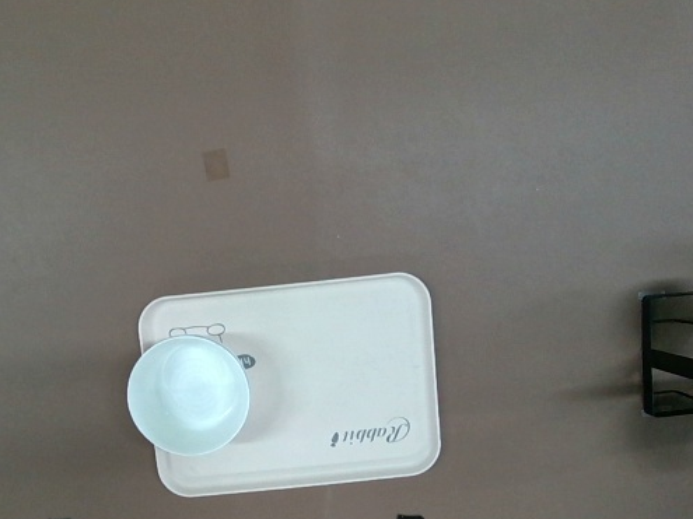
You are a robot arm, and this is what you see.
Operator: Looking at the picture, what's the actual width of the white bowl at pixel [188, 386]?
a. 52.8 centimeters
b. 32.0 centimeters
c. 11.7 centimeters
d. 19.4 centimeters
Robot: c
